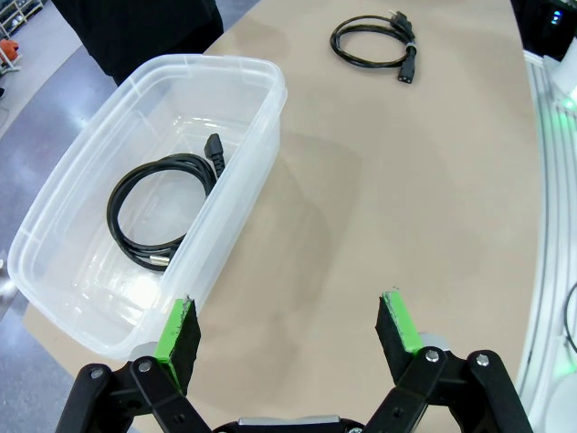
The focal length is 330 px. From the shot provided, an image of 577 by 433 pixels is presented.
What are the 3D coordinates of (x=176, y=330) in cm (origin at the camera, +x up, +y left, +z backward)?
(-4.2, 4.1, -11.2)

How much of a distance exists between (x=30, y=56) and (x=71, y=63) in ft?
3.196

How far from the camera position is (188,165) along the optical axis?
392mm

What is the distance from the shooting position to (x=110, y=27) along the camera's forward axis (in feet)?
1.675

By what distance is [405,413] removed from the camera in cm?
7.0

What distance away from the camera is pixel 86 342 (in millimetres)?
210

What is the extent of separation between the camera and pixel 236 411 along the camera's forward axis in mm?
282

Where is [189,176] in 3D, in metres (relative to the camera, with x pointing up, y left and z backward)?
(0.051, 0.127, -0.409)

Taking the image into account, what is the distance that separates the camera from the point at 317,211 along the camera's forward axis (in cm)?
37.6

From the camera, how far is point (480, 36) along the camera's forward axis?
52.8 cm

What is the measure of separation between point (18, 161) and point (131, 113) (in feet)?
7.818

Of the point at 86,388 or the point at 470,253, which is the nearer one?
the point at 86,388

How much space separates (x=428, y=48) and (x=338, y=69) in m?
0.186

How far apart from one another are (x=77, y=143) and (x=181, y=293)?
22.8cm

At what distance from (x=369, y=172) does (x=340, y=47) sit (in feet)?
0.886

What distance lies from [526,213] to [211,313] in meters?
0.397

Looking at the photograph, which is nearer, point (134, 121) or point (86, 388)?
point (86, 388)

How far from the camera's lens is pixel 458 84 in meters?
0.459

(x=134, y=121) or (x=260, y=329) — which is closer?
(x=260, y=329)

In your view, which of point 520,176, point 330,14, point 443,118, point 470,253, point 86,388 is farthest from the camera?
point 330,14

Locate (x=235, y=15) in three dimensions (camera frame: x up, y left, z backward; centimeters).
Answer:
(161.6, 42.7, -229.6)

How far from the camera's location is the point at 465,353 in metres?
0.282

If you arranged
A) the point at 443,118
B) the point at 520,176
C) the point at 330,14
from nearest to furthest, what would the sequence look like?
the point at 520,176 < the point at 443,118 < the point at 330,14
